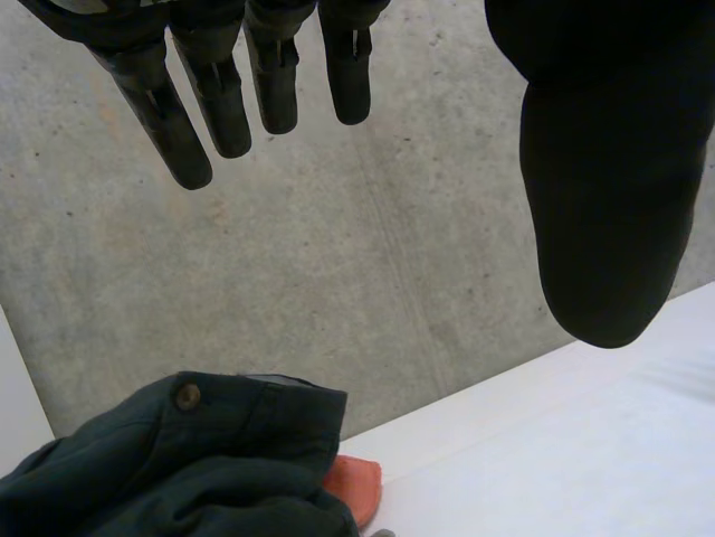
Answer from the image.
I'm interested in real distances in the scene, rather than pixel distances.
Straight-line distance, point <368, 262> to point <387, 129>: 9 inches.
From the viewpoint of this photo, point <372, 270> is 28 inches away.
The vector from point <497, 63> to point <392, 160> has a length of 10 inches.
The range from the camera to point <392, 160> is 28 inches.
